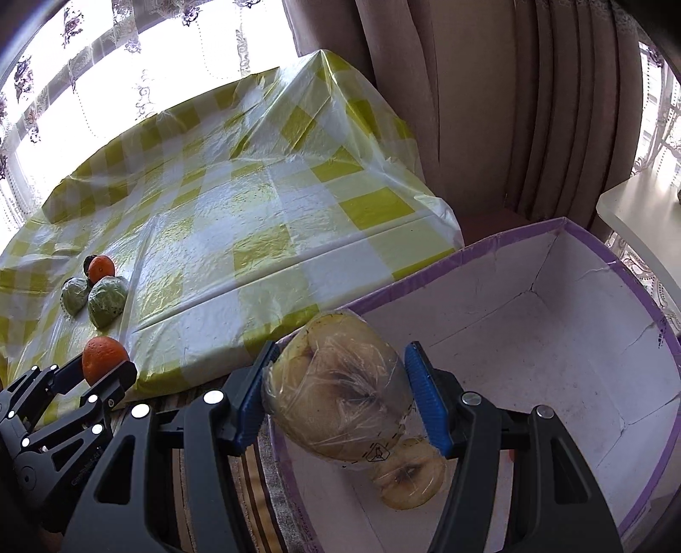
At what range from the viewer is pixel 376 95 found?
0.929 ft

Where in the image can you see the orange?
(104, 360)

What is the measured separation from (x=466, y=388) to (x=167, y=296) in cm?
30.4

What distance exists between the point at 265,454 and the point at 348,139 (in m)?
0.348

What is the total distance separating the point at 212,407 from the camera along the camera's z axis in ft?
0.221

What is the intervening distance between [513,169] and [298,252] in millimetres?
763

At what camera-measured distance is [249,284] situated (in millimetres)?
203

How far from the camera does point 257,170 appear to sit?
36.7 cm

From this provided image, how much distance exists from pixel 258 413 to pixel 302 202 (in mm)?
232

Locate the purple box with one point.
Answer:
(592, 242)

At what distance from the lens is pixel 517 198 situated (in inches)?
26.11

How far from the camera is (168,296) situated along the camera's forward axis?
211mm

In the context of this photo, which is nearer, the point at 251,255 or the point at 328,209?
the point at 251,255

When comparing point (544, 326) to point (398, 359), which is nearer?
point (398, 359)

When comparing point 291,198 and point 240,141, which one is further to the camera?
point 240,141

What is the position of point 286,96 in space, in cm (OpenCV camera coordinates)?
(-9.1, -29.8, 33.6)

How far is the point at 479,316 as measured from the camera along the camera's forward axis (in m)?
0.264

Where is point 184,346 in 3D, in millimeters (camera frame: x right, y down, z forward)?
(-122, 49, 171)

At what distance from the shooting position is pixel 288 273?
7.99 inches

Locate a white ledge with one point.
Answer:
(639, 213)
